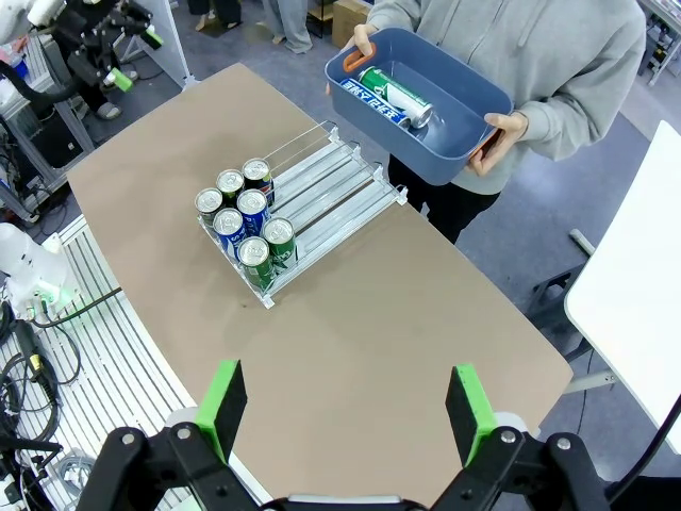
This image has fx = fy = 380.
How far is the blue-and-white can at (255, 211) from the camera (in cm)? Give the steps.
Actual size ≈ 4.6 cm
Opposite edges: (242, 214), (268, 210)
Apparent size = √((268 − 242)² + (214 − 210)²) = 26 px
Distance from the camera = focal length × actual size ÷ apparent size = 380 × 4.6 ÷ 26 = 67.2 cm
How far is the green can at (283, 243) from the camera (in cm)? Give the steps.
Actual size ≈ 4.6 cm
Opposite edges: (269, 248), (295, 239)
Apparent size = √((295 − 269)² + (248 − 239)²) = 28 px
Distance from the camera = focal length × actual size ÷ apparent size = 380 × 4.6 ÷ 28 = 62.4 cm
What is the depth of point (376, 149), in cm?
199.5
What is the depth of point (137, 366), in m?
0.779
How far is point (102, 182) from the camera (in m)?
0.812
